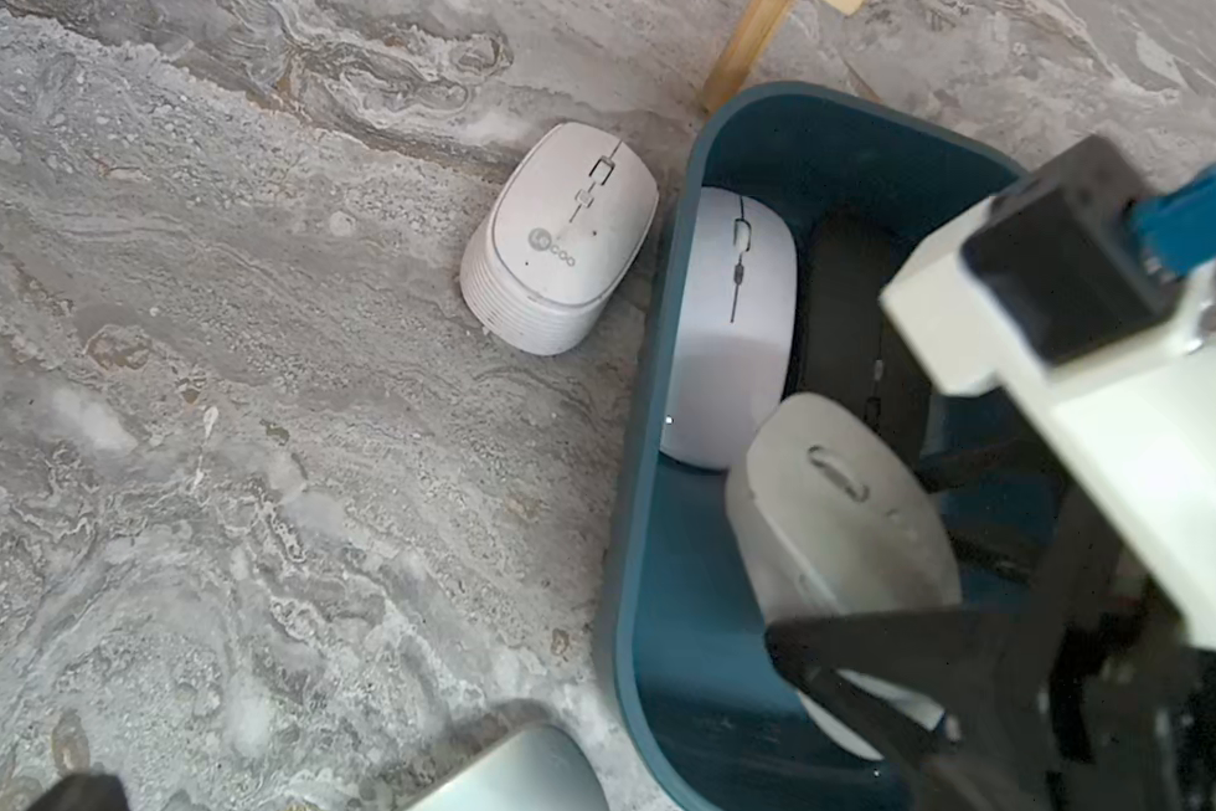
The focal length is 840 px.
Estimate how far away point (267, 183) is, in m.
0.33
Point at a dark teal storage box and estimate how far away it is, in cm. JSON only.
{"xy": [803, 147], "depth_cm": 32.7}
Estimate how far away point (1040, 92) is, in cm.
42.1
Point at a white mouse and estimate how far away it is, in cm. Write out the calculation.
Location: (736, 318)
Opposite edges: (714, 470), (753, 200)
Span in the image = sqrt((753 - 714)**2 + (470 - 200)**2) = 273 px
Physical span ~ 10.1 cm
Distance = focal length * physical span / span in the image = 840 * 10.1 / 273 = 31.1 cm
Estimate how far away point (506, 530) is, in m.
0.31
